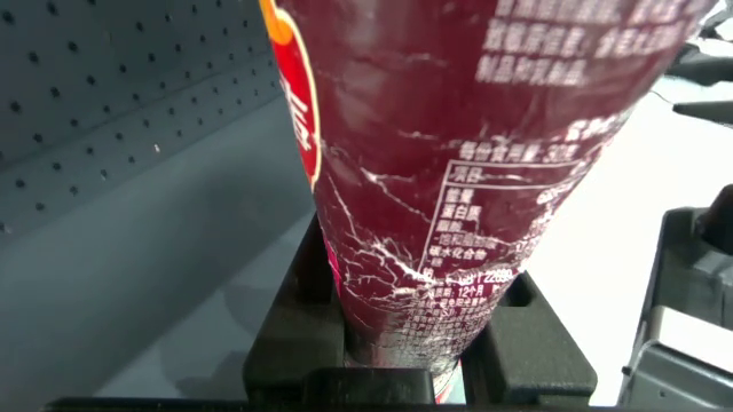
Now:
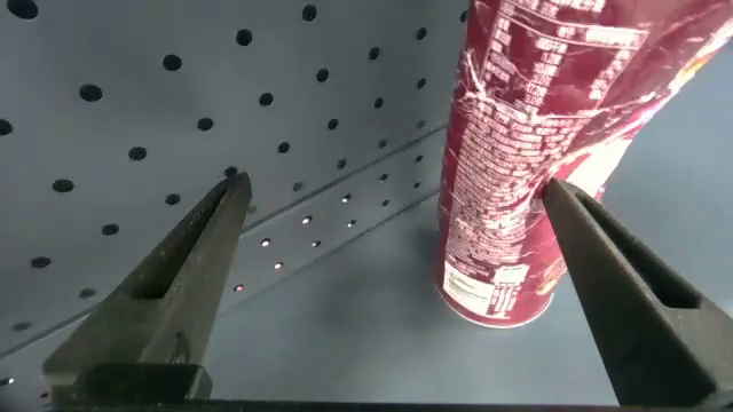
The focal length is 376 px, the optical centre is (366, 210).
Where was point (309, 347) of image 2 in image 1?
[134, 215]
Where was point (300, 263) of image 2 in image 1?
[121, 174]
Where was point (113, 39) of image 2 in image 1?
out of view
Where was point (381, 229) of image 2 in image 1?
[180, 151]
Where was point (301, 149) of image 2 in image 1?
[103, 82]
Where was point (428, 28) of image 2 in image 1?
[172, 13]
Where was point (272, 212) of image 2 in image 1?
[90, 127]
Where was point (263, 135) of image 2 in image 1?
[75, 69]
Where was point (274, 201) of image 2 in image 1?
[90, 119]
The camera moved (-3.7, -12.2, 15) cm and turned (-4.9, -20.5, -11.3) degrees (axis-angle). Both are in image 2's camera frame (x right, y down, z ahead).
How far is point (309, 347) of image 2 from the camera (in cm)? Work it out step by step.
Match in image 1: (134, 215)
Lens distortion: small
Without the rotation = (134, 215) rotated by (4.9, 20.5, 11.3) degrees = (296, 157)
Parallax in y = 157 - 347 = -190 px
Pixels from centre = 157 - 210 = -53 px
Depth = (focal length * move down - pixels from centre * move ahead) / parallax = (376 * (-12.2) - (-53) * 15) / (-190) = (-4587.2 - (-795)) / (-190) = -3792.2 / (-190) = 20.0 cm
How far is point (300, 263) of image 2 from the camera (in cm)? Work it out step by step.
Match in image 1: (121, 174)
Lens distortion: small
Without the rotation = (121, 174) rotated by (4.9, 20.5, 11.3) degrees = (292, 119)
Parallax in y = 119 - 263 = -144 px
Pixels from centre = 119 - 210 = -91 px
Depth = (focal length * move down - pixels from centre * move ahead) / parallax = (376 * (-12.2) - (-91) * 15) / (-144) = (-4587.2 - (-1365)) / (-144) = -3222.2 / (-144) = 22.4 cm
